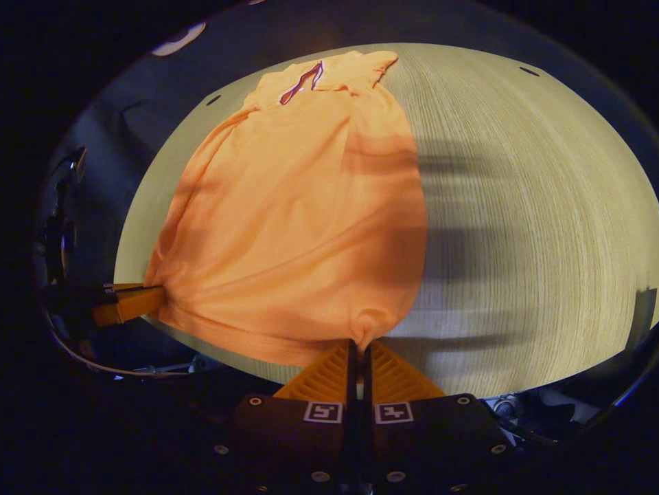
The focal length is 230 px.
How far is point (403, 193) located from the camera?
0.148m

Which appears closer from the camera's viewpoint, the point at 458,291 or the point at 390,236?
the point at 458,291

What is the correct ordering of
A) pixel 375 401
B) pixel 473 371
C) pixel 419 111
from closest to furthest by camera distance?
pixel 375 401 → pixel 473 371 → pixel 419 111

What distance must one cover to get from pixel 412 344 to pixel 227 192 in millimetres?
232

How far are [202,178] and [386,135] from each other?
22.8 centimetres

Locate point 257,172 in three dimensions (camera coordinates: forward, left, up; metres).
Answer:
(0.206, 0.075, 0.087)

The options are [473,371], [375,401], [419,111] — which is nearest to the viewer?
[375,401]

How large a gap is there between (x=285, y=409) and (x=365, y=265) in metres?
0.108

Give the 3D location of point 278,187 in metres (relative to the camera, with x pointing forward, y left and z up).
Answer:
(0.188, 0.047, 0.061)

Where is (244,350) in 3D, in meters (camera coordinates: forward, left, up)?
(0.166, 0.078, -0.101)

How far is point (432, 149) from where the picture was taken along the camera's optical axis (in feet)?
0.500

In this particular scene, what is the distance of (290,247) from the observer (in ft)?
0.549

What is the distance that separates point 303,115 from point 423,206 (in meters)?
0.191

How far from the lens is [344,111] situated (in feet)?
0.640

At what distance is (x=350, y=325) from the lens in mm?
138

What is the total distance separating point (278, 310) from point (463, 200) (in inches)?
6.44

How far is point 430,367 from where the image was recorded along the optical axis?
11.3 centimetres

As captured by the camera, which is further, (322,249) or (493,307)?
(322,249)

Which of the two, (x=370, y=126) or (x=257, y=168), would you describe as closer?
(x=370, y=126)

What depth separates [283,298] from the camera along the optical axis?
0.158m

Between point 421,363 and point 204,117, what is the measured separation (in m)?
0.657

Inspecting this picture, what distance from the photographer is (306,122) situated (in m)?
0.209

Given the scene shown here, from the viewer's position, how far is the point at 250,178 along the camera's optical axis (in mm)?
207
